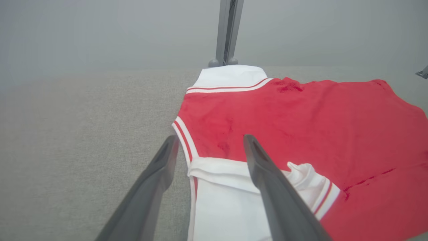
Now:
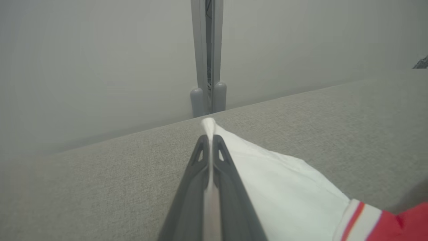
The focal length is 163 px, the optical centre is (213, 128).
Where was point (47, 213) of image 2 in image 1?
[149, 84]
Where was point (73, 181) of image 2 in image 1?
[159, 76]
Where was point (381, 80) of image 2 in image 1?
[363, 69]
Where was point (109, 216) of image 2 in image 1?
[179, 88]
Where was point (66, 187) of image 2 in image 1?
[156, 77]
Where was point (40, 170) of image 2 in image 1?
[140, 71]
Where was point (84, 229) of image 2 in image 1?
[168, 90]
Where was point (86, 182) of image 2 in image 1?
[165, 77]
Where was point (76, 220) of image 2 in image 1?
[163, 87]
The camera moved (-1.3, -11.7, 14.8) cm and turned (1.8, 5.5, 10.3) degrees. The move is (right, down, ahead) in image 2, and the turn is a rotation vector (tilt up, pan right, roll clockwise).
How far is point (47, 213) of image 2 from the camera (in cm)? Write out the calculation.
Same point in image 1: (149, 84)
Lens distortion: too large to triangulate
Depth ≈ 12.8 cm
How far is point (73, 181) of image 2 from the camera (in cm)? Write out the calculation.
Same point in image 1: (159, 76)
Lens distortion: too large to triangulate
Depth ≈ 15.0 cm
